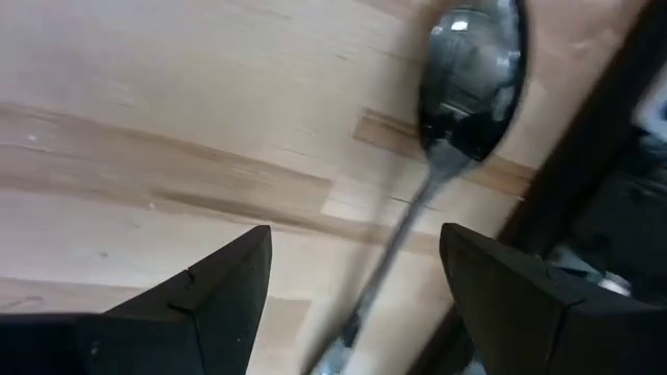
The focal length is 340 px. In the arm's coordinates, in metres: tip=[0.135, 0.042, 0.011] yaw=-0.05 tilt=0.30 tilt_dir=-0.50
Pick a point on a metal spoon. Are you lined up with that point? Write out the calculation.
Metal spoon: pixel (470, 72)
Spot straight below the gripper: (339, 201)
Offset right in the picture ≈ 0.044 m
Offset up in the picture ≈ 0.047 m
Picture right, in the arm's axes = (cos(yaw), sin(yaw)) = (cos(-0.05), sin(-0.05)) = (0.999, -0.050)
Picture up, in the arm's axes = (-sin(yaw), cos(yaw)) = (0.050, 0.999)
Move = offset right · picture right + offset up · picture up = 0.044 · (0.999, -0.050) + 0.047 · (0.050, 0.999) = (0.046, 0.045) m
Goal = tip + move = (0.135, 0.042) + (0.046, 0.045) = (0.181, 0.087) m
Length of the move = √(0.046² + 0.045²) = 0.064 m
Lined up (within 0.02 m)? 0.064 ≥ 0.02, so no
